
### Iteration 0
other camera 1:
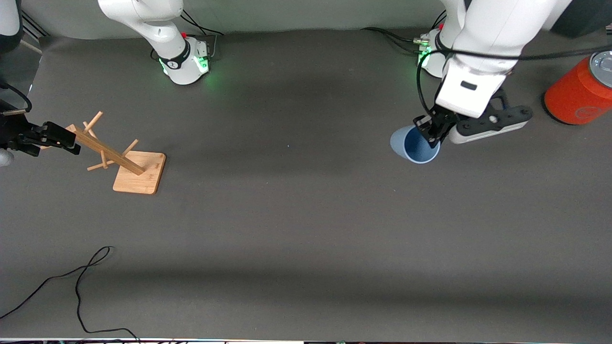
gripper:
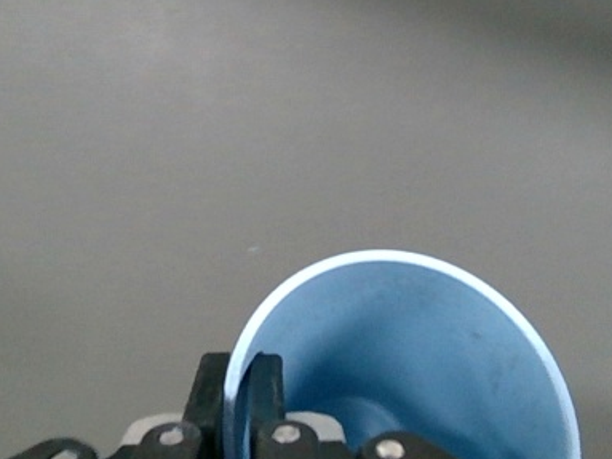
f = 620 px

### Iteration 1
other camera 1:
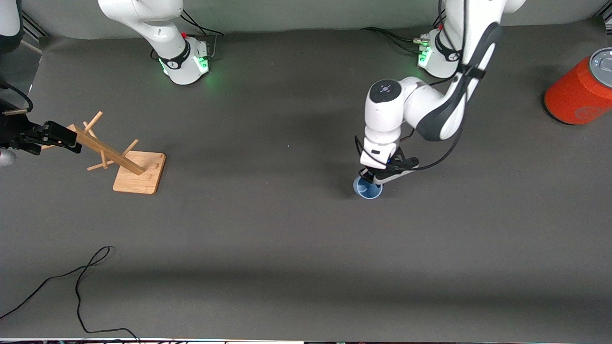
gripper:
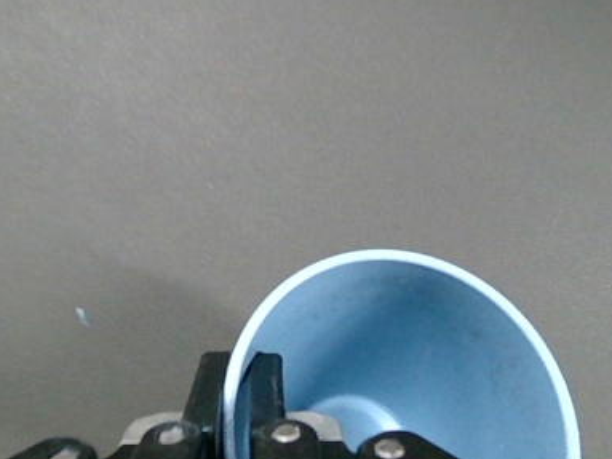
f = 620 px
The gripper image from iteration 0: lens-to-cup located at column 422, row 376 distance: 7.9 in
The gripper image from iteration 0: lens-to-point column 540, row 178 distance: 24.8 in
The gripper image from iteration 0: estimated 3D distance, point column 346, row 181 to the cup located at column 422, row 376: 17.2 in
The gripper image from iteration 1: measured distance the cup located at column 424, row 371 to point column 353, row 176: 4.5 in
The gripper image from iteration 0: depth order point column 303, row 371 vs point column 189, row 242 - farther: point column 189, row 242
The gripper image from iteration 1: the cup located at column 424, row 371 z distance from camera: 7.8 in
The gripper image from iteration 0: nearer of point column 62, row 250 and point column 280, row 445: point column 280, row 445
